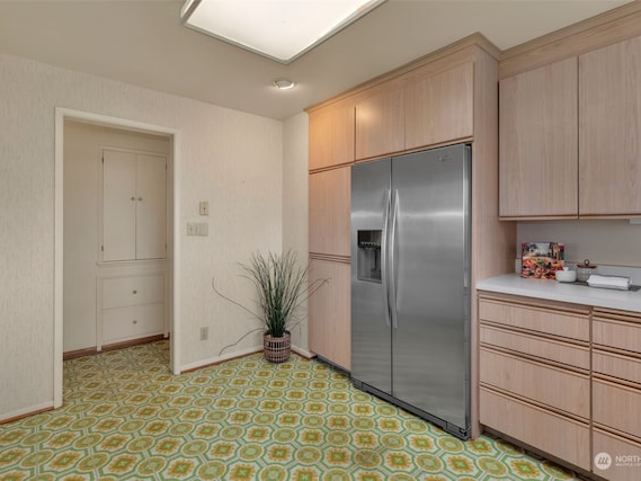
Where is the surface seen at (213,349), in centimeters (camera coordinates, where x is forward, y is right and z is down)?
(326, -101, 103)

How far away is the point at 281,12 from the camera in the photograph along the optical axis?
1726mm

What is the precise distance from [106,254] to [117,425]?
1.96 m

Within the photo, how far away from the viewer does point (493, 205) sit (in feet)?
7.38

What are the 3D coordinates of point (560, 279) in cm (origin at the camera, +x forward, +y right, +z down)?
(213, 146, 24)

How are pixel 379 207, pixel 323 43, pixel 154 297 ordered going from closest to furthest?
pixel 323 43
pixel 379 207
pixel 154 297

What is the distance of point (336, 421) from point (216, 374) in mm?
1248

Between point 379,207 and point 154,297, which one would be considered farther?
point 154,297

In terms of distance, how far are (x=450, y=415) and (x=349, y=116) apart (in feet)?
7.49

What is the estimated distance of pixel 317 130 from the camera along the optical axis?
3.19 meters

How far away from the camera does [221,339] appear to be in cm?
331

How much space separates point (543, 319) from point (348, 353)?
1.51 metres

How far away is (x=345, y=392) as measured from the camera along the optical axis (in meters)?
2.71

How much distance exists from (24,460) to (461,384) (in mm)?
2519

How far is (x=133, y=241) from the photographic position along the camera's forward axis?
3.79 meters

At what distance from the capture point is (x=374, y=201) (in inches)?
102

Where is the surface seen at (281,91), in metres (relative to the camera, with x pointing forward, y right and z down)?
(2.87, -0.33, -1.22)

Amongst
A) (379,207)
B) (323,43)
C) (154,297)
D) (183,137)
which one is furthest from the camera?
(154,297)

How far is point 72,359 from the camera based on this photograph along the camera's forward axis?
334cm

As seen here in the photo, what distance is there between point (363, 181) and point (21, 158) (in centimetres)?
236

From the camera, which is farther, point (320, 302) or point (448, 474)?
point (320, 302)

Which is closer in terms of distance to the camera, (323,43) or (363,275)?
(323,43)

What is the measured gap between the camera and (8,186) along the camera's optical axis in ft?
7.45
